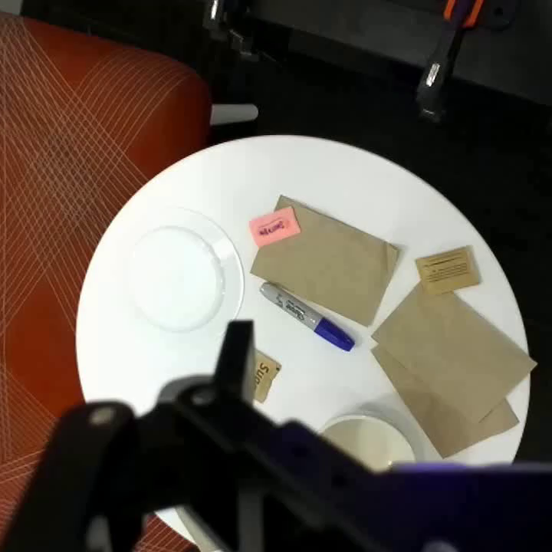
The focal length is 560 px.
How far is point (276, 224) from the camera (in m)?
0.69
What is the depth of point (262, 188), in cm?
68.9
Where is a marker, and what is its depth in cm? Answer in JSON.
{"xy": [320, 324], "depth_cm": 69.3}
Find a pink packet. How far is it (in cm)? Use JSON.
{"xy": [275, 227], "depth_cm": 69.4}
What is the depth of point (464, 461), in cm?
71.7
